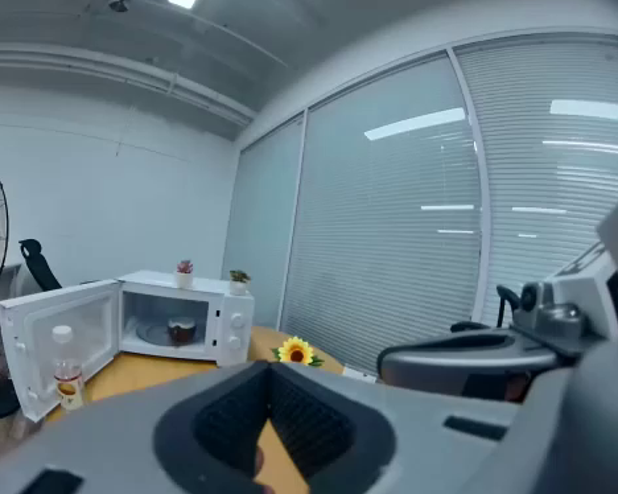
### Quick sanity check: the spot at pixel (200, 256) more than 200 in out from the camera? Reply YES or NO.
NO.

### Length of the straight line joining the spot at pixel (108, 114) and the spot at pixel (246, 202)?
1939 mm.

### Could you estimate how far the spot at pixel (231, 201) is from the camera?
2353 mm.

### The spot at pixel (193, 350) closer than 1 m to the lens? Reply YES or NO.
YES.

